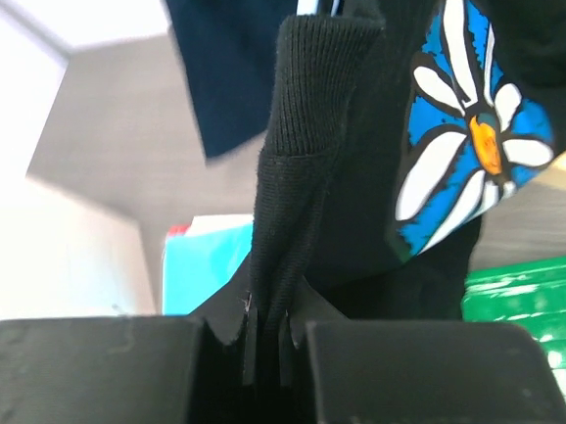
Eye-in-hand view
Query: Pixel (469, 284) — depth, in millimetres? Write numbers in words.
Result: Four hundred twenty-eight millimetres
Query: camera distance: pixel (193, 202) less than the t-shirt seen at (296, 173)? Yes or no?
Result: No
Query: Find the depth of pixel (538, 281). [millimetres] Write numbers in words.
Result: Four hundred millimetres
Query: For this image, is pixel (559, 269) less than 200 millimetres away from the camera? Yes or no?
Result: No
